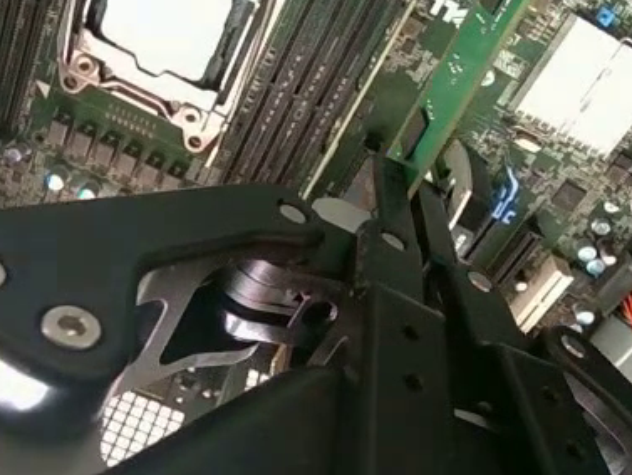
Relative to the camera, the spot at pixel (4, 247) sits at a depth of 81 mm.
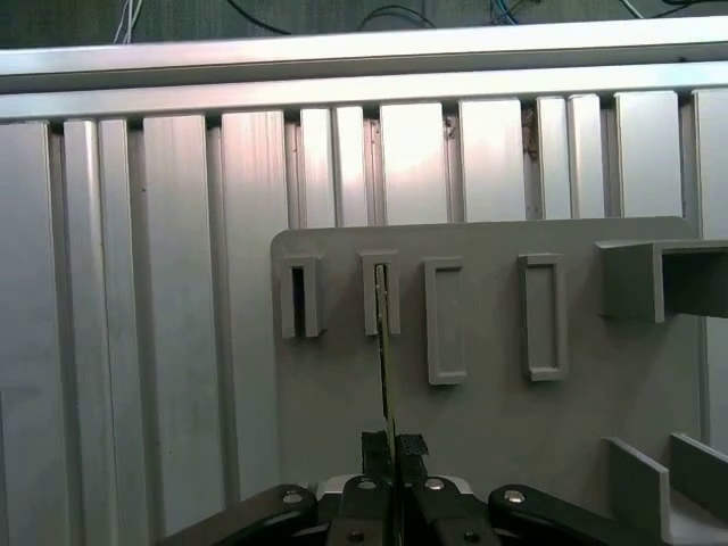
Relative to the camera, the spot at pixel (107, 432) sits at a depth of 226 mm.
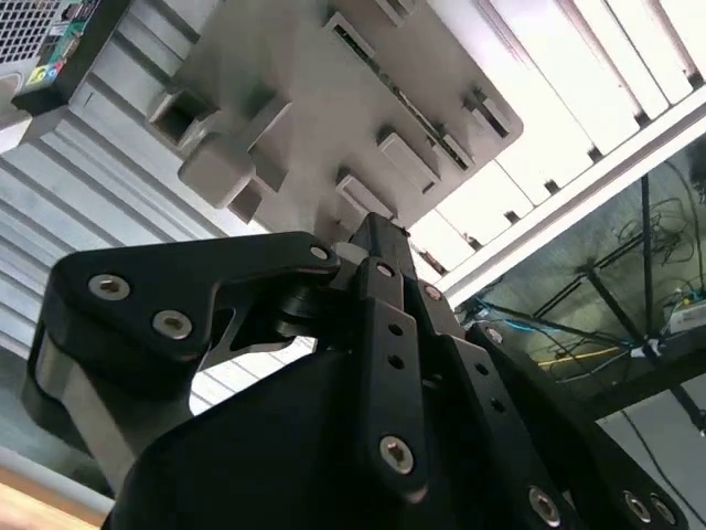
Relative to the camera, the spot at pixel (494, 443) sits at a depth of 75 mm.
